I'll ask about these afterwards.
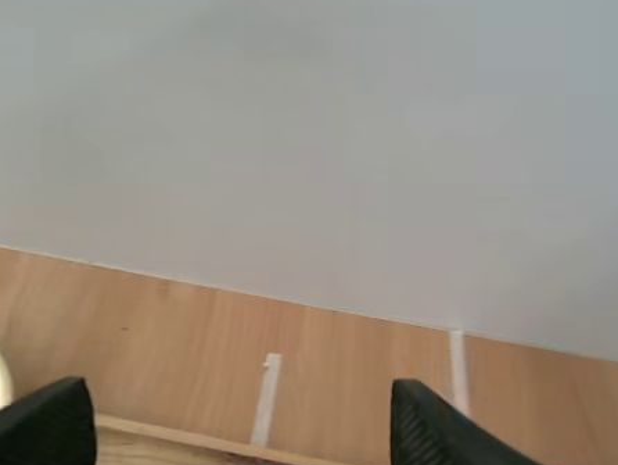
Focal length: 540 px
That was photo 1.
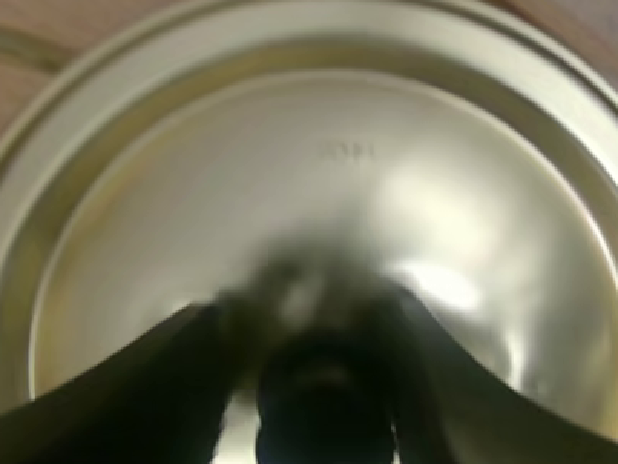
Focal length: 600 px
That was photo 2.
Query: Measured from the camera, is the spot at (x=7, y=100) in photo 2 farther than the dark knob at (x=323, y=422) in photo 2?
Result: yes
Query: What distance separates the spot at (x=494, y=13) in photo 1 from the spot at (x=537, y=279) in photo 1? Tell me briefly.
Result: Just about 0.232 m.
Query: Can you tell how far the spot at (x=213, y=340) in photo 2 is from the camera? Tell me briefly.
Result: Its depth is about 0.126 m.
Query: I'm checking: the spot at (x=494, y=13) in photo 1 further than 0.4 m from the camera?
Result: no
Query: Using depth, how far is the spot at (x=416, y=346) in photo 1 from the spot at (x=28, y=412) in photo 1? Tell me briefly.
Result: Close to 0.427 m.
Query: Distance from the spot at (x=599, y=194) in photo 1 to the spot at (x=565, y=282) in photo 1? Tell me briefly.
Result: Roughly 0.096 m in a straight line.
